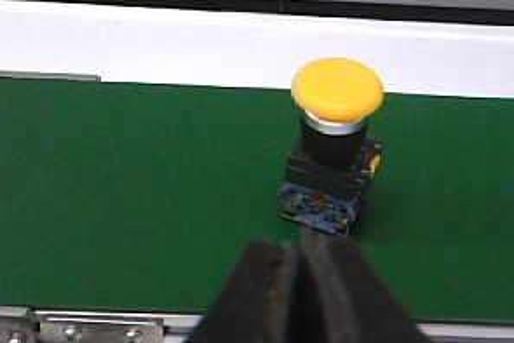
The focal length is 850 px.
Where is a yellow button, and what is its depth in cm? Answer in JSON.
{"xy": [338, 89], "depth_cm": 34.4}
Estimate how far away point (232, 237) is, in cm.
38.1
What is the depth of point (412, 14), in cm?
65.4
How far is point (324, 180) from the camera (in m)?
0.366
